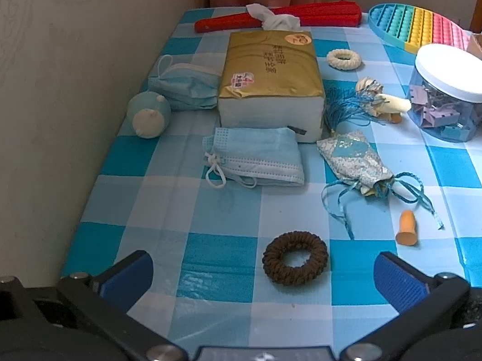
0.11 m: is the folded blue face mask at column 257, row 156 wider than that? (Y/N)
N
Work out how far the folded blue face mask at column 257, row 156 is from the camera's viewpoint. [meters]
0.287 m
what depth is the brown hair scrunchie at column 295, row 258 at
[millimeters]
252 mm
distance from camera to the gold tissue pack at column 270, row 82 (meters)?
0.299 m
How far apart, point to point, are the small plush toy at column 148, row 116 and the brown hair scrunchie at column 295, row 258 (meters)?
0.191 m
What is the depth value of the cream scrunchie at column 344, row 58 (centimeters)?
43.9 cm
